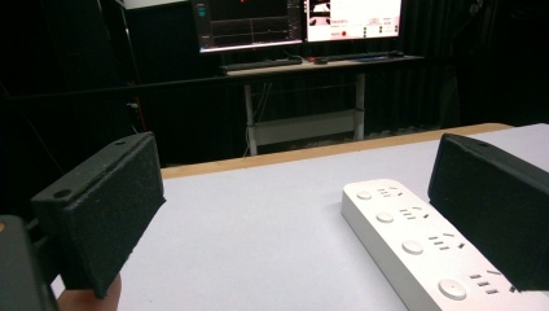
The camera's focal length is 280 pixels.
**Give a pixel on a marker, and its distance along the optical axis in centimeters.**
This image doesn't seem to have a marker in it.

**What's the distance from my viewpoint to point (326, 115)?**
approx. 197.6 cm

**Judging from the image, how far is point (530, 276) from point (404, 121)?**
approx. 281.0 cm

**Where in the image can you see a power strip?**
(414, 239)

